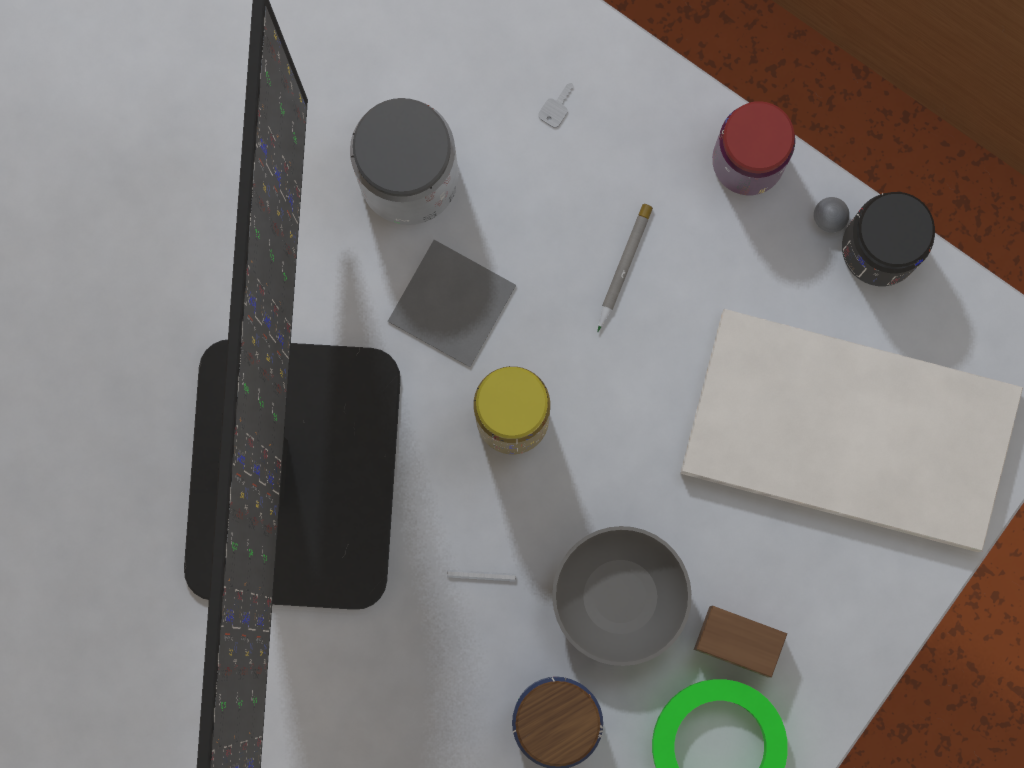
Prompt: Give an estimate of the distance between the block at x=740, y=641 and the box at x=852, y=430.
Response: 0.2 m

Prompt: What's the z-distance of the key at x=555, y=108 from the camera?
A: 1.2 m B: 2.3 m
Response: B

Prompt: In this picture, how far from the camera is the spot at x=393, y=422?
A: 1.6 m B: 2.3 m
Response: B

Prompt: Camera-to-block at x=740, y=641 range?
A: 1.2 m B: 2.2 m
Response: B

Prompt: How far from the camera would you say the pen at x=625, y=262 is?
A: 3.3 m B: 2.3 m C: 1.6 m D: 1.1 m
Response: B

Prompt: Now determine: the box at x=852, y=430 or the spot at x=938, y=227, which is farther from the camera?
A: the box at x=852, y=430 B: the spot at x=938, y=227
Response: B

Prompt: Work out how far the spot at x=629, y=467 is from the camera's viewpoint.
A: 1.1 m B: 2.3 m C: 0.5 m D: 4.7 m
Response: B

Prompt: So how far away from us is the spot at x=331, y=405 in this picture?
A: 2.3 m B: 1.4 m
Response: A

